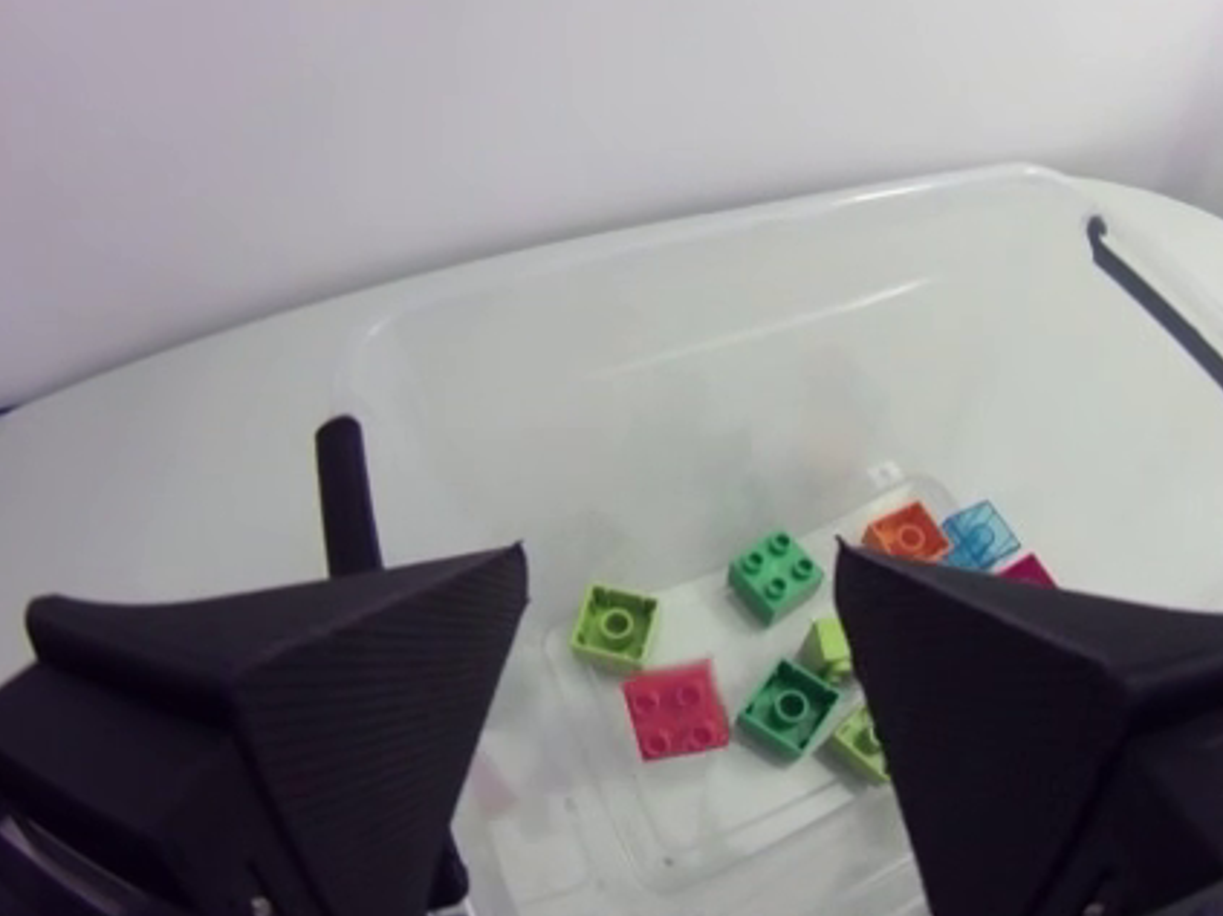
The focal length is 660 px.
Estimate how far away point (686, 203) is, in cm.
51.5
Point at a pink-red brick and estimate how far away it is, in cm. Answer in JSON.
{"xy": [675, 706], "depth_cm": 23.9}
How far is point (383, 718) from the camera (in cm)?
6.1
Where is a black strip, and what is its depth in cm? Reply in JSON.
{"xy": [1186, 336], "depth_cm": 19.5}
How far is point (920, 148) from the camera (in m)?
0.553
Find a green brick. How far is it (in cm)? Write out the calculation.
Position in the image: (776, 576)
Opposite edges: (742, 600), (807, 553)
Apparent span = √((807 - 742)² + (600 - 553)²) = 80 px
True span ≈ 3.6 cm
Depth = focal length · true span / apparent span = 660 · 3.6 / 80 = 29.7 cm
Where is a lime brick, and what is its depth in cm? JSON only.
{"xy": [620, 616], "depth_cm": 26.7}
